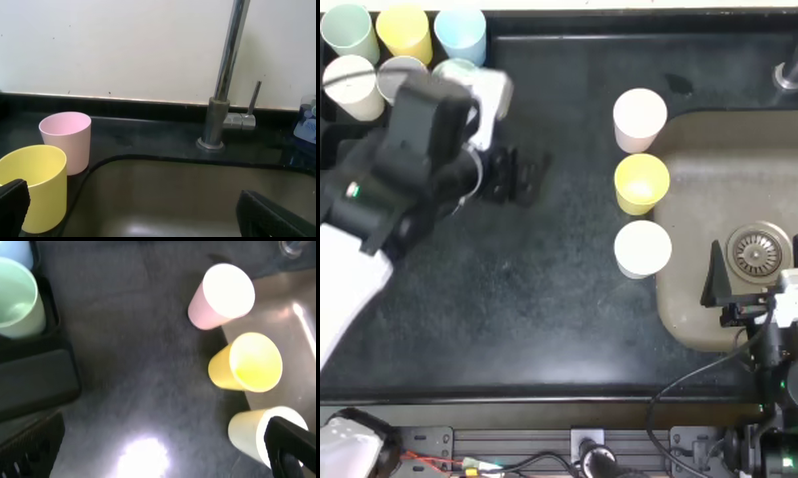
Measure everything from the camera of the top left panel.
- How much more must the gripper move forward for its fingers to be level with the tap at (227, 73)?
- Around 30.2 centimetres forward.
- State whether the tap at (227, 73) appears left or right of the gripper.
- Hmm, right.
